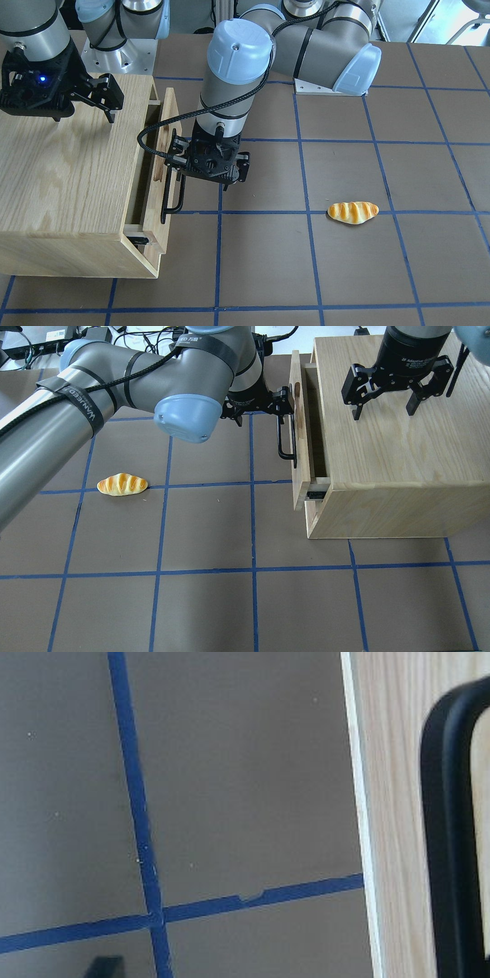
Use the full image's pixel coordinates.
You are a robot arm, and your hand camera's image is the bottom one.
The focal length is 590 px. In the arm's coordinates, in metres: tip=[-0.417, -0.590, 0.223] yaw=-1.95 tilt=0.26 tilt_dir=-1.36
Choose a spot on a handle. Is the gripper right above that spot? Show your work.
Handle: pixel (451, 909)
Going straight down, the gripper lands at: (209, 870)
Error right in the image ~ 0.031 m
Error up in the image ~ 0.020 m (as if seen from straight overhead; perspective puts the point's pixel below the landing spot)
Image right, in the arm's axes = (cos(yaw), sin(yaw)) = (cos(-1.95), sin(-1.95)) = (-0.370, -0.929)
Image up, in the arm's axes = (-sin(yaw), cos(yaw)) = (0.929, -0.370)
Move = error right * image right + error up * image up = 0.031 * (-0.370, -0.929) + 0.020 * (0.929, -0.370) = (0.007, -0.036) m
Target = tip + move = (-0.417, -0.590) + (0.007, -0.036) = (-0.410, -0.626) m
Distance to move = sqrt(0.007**2 + (-0.036)**2) = 0.037 m
Lined up (within 0.02 m)? 0.037 >= 0.02, so no
